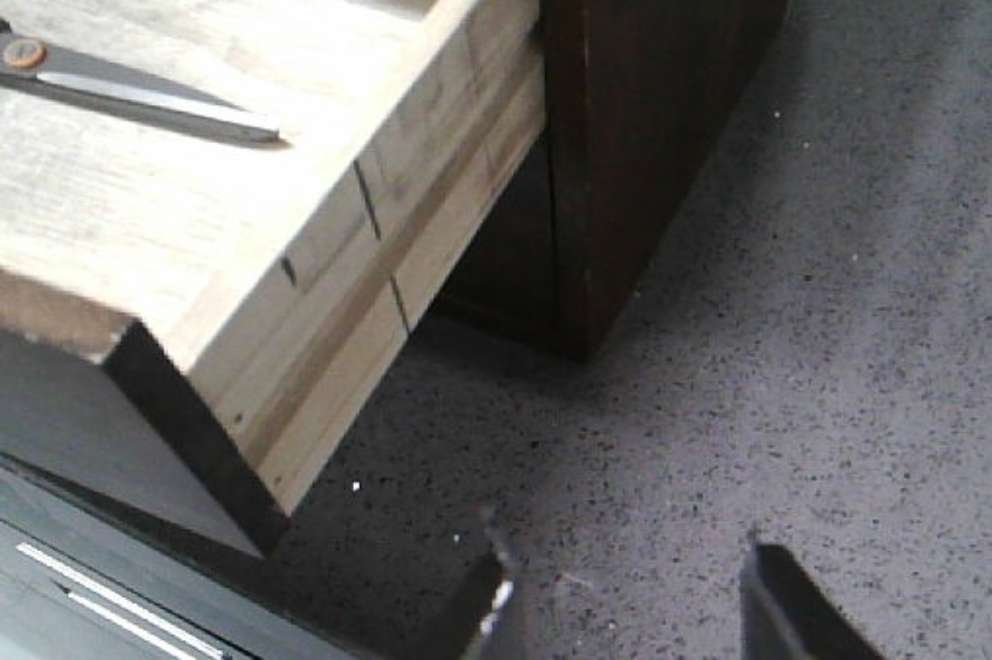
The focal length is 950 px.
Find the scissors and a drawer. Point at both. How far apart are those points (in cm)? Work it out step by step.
Scissors: pixel (49, 71), depth ≈ 27.3 cm
Drawer: pixel (209, 299), depth ≈ 16.6 cm
Difference in the image plane ≈ 11.6 cm
Depth difference = 27.3 − 16.6 = 10.7 cm
Straight-line distance = √(difference in the image plane² + depth difference²) = √(11.6² + 10.7²) = 15.8 cm
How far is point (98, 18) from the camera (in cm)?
29.0
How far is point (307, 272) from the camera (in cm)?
18.4
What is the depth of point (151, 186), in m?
0.258
